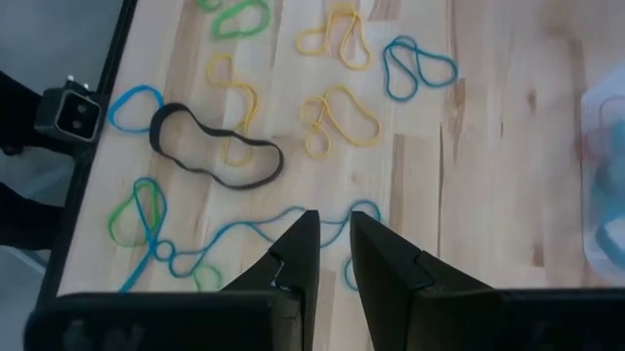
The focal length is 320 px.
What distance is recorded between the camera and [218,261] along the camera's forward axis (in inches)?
11.86

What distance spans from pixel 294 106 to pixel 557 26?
0.275 metres

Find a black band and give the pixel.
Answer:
[216, 160]

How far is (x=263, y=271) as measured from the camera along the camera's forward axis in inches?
2.61

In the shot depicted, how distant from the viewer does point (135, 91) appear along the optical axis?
1.171 ft

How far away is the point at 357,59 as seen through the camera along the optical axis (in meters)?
0.333

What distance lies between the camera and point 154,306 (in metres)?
0.034

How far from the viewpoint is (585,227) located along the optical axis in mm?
267

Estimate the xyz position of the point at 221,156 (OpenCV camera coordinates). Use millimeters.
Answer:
(-91, -18, 327)

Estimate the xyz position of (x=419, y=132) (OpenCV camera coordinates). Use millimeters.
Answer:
(105, -40, 307)

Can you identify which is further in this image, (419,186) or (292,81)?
(292,81)

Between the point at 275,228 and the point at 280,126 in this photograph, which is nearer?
the point at 275,228

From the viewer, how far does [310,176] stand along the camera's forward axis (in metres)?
0.310

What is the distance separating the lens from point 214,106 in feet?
1.121

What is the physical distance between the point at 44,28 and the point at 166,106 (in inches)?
68.27

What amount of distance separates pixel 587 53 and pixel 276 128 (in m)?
0.311

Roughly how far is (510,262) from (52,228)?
49.98 inches
